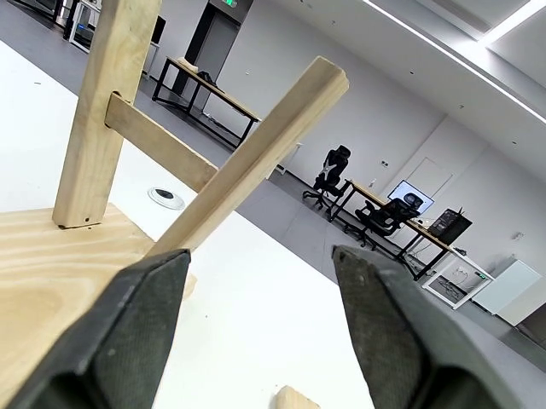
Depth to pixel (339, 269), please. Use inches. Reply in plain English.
Looking through the camera, pixel (339, 269) is about 3.6 inches away.

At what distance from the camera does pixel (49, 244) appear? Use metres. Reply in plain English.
Along the camera's viewing axis, pixel (49, 244) is 0.209 metres out.

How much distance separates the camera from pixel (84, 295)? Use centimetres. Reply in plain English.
The distance from the camera to pixel (84, 295) is 19.1 centimetres.

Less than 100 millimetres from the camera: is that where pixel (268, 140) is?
no

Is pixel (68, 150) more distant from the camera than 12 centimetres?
yes

